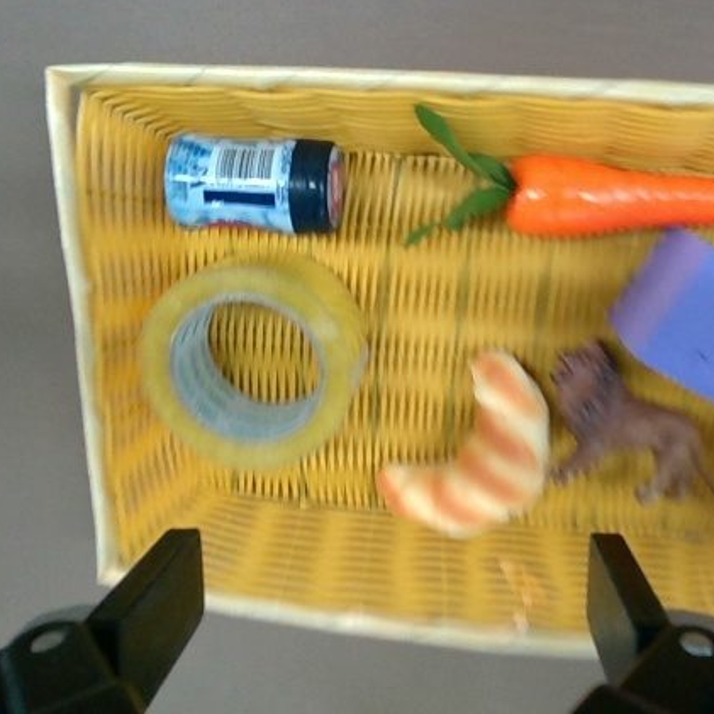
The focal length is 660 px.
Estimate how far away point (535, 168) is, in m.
0.319
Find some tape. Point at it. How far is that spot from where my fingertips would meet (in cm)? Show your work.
Where the fingertips would meet: at (402, 548), depth: about 16.4 cm
Tape: at (234, 429), depth: about 35.9 cm
Ahead = object depth - fingertip depth = 35.9 - 16.4 = 19.5 cm
Right of the fingertips: about -10.5 cm
Down from the fingertips: about 0.6 cm
Straight-line distance = sqrt(ahead^2 + right^2 + down^2) = sqrt(19.5^2 + (-10.5)^2 + 0.6^2) = 22.2 cm
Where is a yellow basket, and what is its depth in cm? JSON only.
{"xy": [307, 548], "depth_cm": 39.1}
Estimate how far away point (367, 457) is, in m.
0.401
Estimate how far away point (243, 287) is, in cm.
32.3
